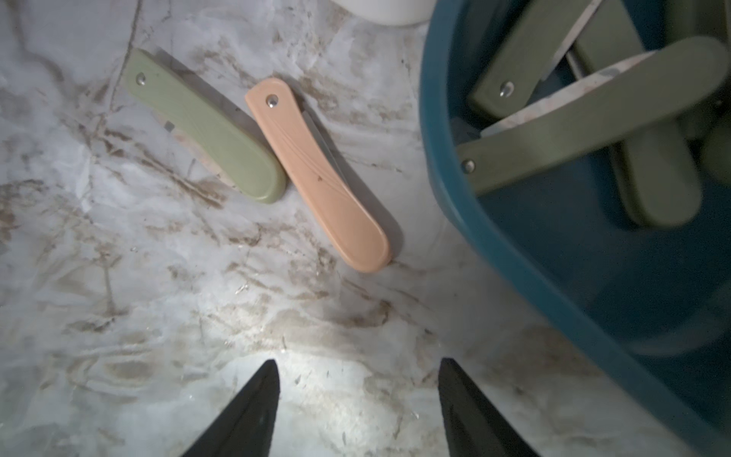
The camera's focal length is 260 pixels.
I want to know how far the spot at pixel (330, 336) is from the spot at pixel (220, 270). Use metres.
My estimate is 0.064 m.

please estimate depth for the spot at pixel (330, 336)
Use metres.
Roughly 0.125 m.

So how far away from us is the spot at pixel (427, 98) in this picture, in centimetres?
Depth: 5.6 cm.

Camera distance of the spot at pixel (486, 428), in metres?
I'd estimate 0.064 m.

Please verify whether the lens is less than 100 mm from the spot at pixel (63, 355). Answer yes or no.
no

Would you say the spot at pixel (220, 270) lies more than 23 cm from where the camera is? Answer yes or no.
no

